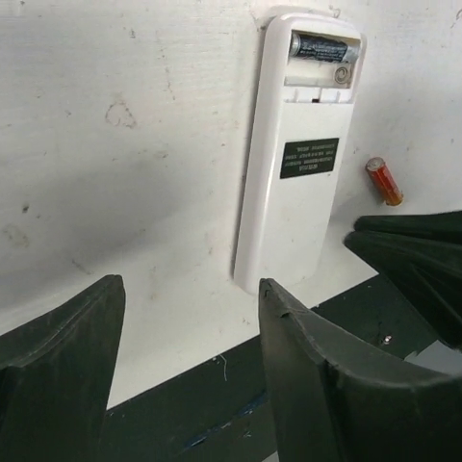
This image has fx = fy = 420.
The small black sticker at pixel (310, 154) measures 1.6 cm across.
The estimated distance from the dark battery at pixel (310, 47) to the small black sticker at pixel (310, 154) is 4.7 cm.
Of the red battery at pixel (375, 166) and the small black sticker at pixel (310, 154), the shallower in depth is the small black sticker.
